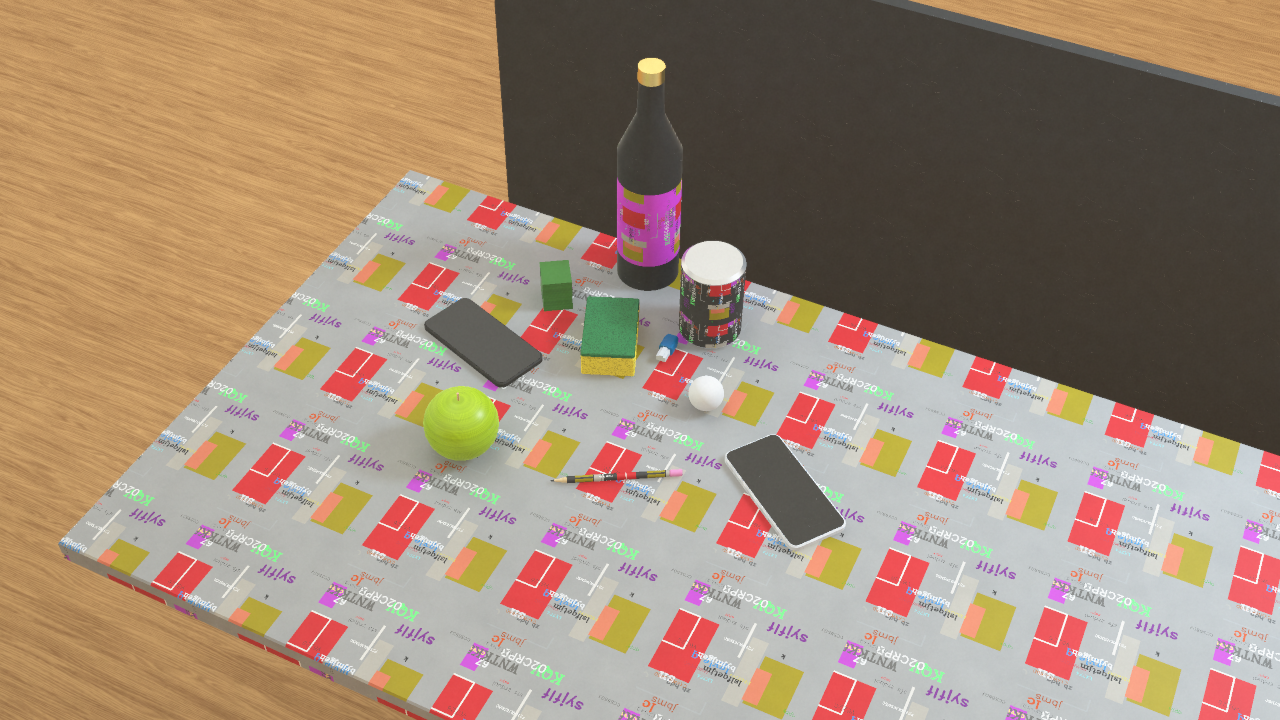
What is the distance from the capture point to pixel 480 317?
1740 mm

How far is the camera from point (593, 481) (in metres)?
1.576

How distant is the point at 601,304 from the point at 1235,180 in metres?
0.752

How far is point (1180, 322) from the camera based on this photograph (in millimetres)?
1875

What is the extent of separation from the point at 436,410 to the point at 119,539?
0.351 m

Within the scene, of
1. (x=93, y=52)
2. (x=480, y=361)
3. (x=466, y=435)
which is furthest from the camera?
(x=93, y=52)

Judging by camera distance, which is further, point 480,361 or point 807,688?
point 480,361

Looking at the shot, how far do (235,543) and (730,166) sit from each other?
2.895ft

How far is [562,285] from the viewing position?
173.4cm

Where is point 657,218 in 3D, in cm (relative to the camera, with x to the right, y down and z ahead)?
(2.0, -16.4, 170.5)

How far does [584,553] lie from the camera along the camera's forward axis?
1.513 metres

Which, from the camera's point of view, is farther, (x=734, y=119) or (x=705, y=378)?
(x=734, y=119)

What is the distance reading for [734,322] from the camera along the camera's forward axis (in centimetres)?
169.8

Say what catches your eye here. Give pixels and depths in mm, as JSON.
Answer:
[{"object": "bottle", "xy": [649, 188], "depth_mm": 1671}, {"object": "sponge", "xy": [610, 336], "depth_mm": 1681}]

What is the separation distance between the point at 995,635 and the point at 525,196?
3.626 feet

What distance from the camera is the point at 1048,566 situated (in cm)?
150.7

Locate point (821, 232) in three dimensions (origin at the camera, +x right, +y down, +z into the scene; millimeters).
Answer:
(253, -178, 2045)

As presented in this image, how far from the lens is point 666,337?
171.2cm
